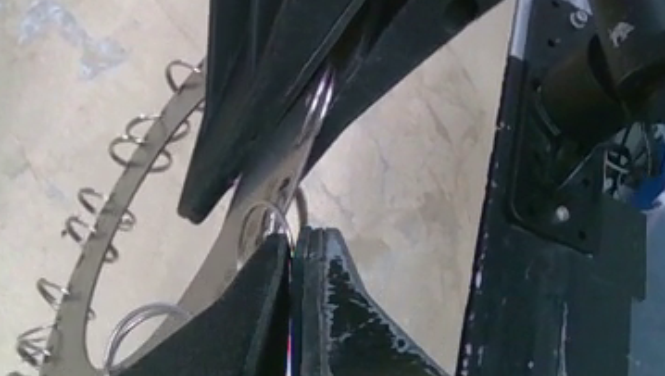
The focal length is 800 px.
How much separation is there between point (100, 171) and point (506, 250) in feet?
0.809

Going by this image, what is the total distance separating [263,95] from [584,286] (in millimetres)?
380

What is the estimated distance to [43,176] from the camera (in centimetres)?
39.3

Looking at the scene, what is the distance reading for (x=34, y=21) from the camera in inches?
16.51

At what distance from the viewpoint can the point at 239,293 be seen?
11.1 cm

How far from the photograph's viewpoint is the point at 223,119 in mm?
194

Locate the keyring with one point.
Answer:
(117, 241)

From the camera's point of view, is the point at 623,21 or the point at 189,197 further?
the point at 623,21

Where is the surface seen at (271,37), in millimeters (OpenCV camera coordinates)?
(-14, -34, 176)

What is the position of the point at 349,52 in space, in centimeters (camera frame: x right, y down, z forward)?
(0.4, -3.1, 18.0)

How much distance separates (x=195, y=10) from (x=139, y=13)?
0.112 ft

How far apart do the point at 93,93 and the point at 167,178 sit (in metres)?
0.060

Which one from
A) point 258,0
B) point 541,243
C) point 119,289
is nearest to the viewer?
point 258,0

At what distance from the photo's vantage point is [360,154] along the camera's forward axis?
0.479 m

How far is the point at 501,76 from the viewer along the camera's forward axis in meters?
0.555

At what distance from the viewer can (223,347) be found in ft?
0.302

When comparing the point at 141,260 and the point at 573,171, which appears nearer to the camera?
the point at 141,260

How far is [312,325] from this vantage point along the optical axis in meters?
0.101
